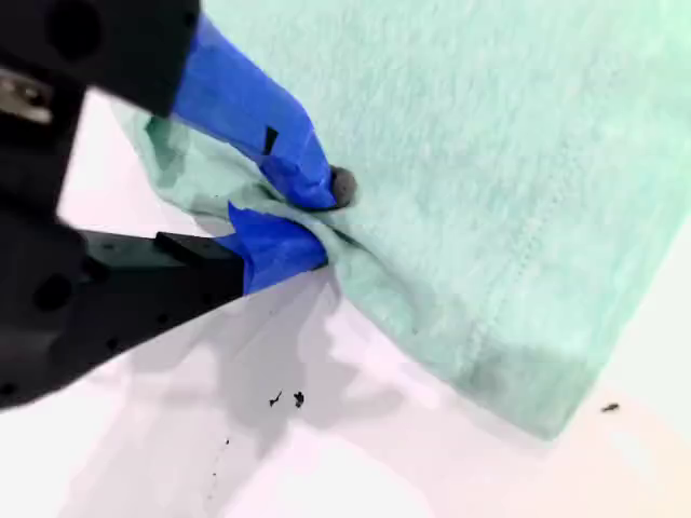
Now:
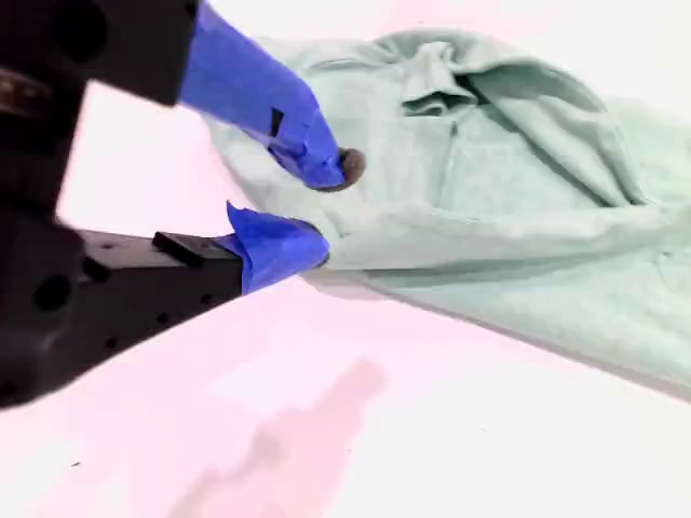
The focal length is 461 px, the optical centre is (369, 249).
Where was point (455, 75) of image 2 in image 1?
out of view
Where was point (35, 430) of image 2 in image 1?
out of view
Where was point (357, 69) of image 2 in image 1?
out of view
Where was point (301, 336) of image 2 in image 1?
[147, 207]
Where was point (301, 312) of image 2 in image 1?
[146, 179]
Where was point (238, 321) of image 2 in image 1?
[76, 202]
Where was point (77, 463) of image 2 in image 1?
out of view
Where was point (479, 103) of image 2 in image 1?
out of view
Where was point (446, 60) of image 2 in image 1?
out of view
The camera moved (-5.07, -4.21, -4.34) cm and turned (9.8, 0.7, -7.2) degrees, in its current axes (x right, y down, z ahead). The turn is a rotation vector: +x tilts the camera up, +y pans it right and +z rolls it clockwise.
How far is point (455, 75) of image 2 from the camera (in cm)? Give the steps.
Match in image 1: out of view, so can't triangulate
Estimated depth ≈ 23.6 cm
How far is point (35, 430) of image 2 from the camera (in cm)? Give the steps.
Match in image 1: out of view, so can't triangulate
Estimated depth ≈ 23.5 cm
